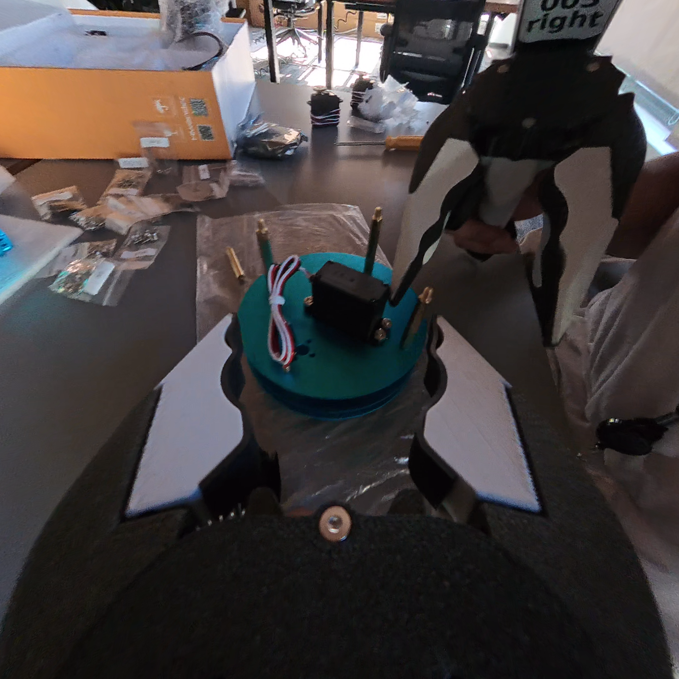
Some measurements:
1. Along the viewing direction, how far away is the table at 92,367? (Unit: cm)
19.9 cm
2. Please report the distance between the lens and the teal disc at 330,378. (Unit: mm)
157 mm
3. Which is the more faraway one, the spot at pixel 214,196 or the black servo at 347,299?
the spot at pixel 214,196
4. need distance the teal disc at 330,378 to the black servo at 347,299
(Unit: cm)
4.4 cm
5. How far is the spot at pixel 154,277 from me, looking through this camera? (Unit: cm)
25.1 cm
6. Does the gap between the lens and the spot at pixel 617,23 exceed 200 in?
no
